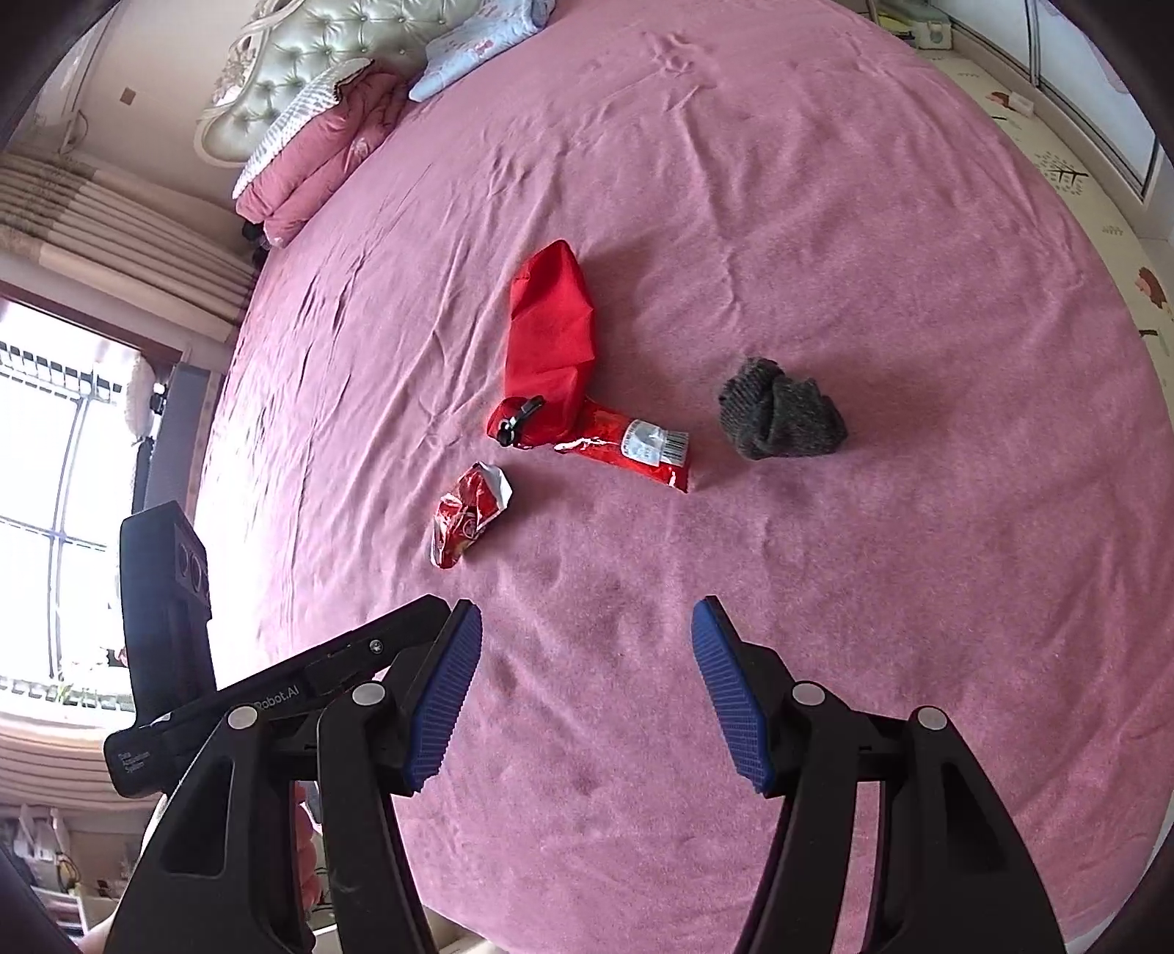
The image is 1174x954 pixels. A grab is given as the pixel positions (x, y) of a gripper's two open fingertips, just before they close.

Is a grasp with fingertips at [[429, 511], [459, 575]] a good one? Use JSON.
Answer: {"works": false, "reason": "slips"}

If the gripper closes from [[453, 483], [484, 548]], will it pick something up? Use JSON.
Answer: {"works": true}

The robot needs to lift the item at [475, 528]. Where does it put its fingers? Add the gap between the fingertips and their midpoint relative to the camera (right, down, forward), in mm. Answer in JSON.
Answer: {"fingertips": [[454, 476], [491, 556]], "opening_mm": 89, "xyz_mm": [-96, 17, 376]}

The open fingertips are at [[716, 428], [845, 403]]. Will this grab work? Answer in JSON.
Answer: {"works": true}

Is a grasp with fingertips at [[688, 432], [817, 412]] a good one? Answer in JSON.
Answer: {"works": false, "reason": "finger_hits_object"}

